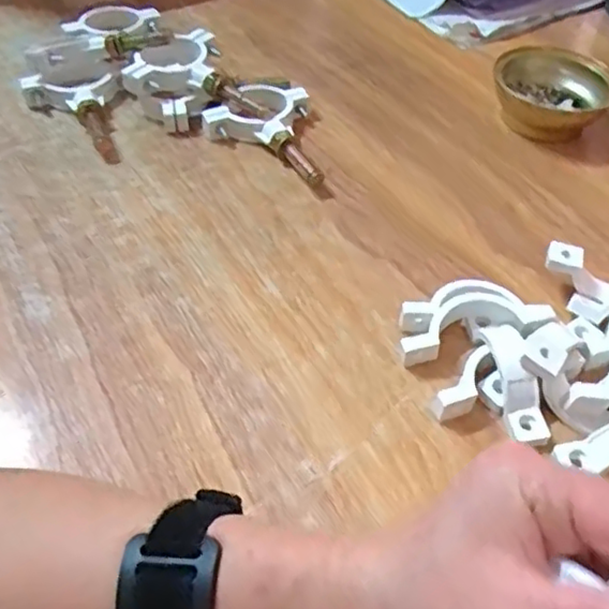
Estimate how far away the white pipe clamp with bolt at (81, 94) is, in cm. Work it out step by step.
Endpoints: (104, 37), (104, 160)
Actual size ≈ 9.6 cm
Size in the image = 160 − 37 = 123 px
Focal length ≈ 670 px
Depth = focal length × actual size ÷ size in the image = 670 × 9.6 ÷ 123 = 52.3 cm
